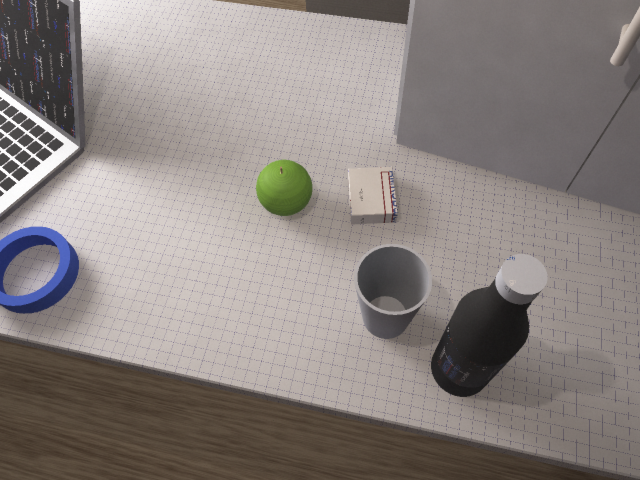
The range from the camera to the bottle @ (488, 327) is 42cm.
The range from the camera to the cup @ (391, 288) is 59cm.
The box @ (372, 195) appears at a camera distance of 65cm.
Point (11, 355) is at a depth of 142cm.
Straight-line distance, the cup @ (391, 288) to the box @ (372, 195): 12cm.
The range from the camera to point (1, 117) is 74cm.
